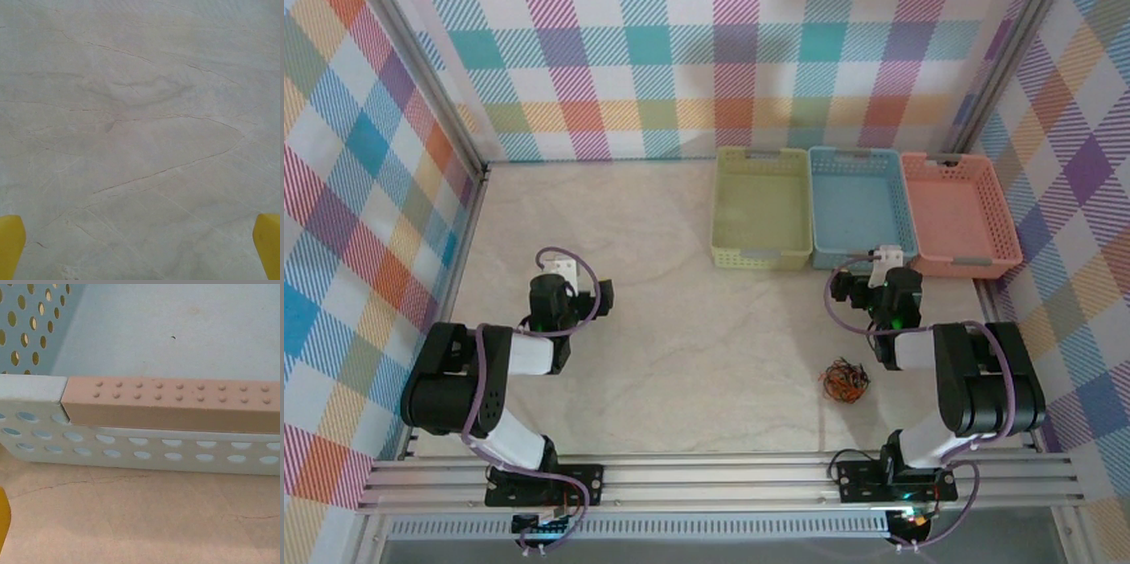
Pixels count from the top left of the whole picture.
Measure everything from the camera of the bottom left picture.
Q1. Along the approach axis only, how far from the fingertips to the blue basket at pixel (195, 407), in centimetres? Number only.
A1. 1.2

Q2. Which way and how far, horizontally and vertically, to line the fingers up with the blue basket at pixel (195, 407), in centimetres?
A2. right by 0.9 and up by 2.6

